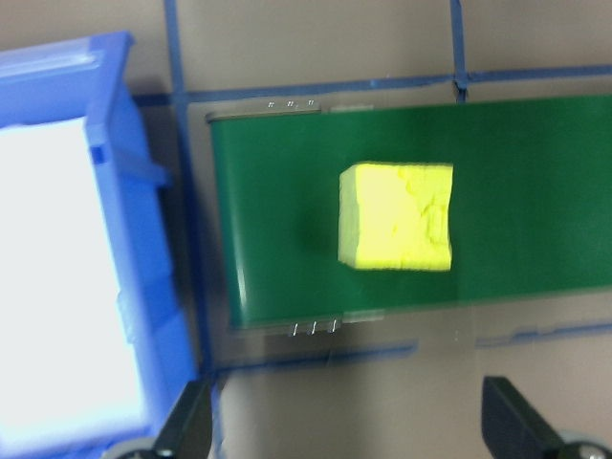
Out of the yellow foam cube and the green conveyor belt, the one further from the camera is the green conveyor belt.
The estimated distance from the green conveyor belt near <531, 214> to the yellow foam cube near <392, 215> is 11.9 cm.
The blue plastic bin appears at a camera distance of 31.3 cm.
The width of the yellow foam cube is 7.2 cm.
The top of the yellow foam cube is 11.0 cm above the table.
